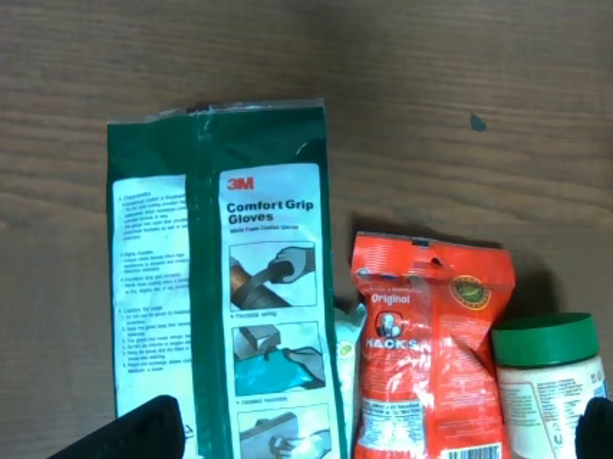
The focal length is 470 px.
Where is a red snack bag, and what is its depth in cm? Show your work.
Position in the image: (435, 286)
Opposite edges: (362, 360), (493, 360)
Apparent size = 493 - 362 = 131 px
Physical size ≈ 8.7 cm
Distance from the camera = focal length * physical size / apparent size = 470 * 8.7 / 131 = 31.2 cm
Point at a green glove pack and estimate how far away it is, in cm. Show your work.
Position in the image: (218, 171)
Opposite edges: (114, 324), (331, 307)
Apparent size = sqrt((331 - 114)^2 + (324 - 307)^2) = 218 px
Physical size ≈ 13.0 cm
Distance from the camera = focal length * physical size / apparent size = 470 * 13.0 / 218 = 28.0 cm
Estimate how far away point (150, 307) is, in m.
0.27
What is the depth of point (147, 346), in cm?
27.1
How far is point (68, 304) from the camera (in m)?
0.28
